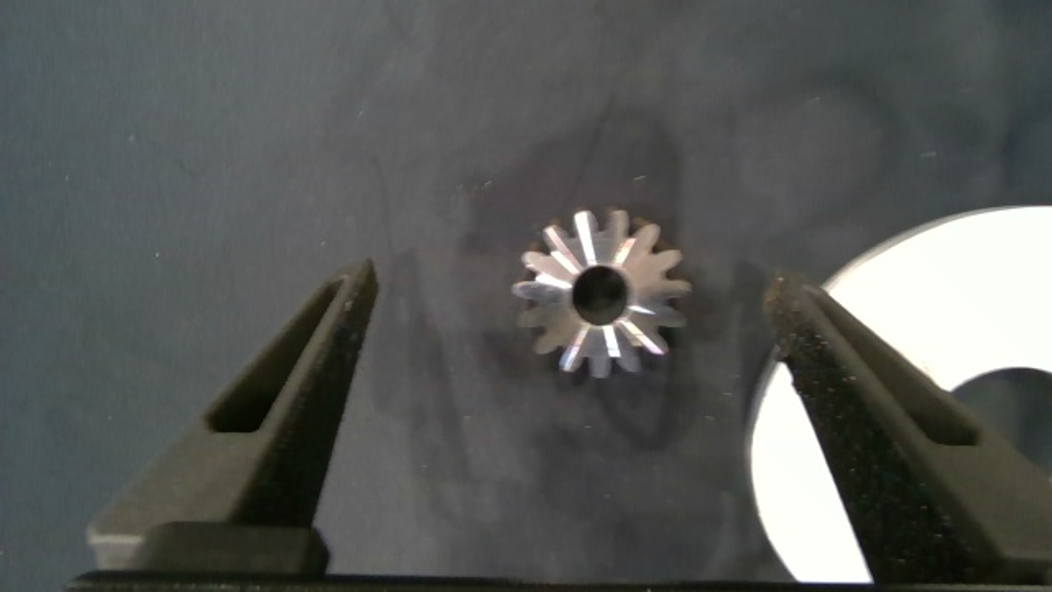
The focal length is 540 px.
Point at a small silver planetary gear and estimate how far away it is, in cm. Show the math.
Pixel: (600, 290)
Opposite edges: (586, 211), (615, 358)
Size in the image = sqrt((615 - 586)**2 + (358 - 211)**2) = 150 px
Physical size ~ 4.1 cm
Distance = focal length * physical size / size in the image = 540 * 4.1 / 150 = 14.8 cm
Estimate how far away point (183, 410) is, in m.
0.173
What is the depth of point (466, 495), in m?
0.172
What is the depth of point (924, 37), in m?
0.138
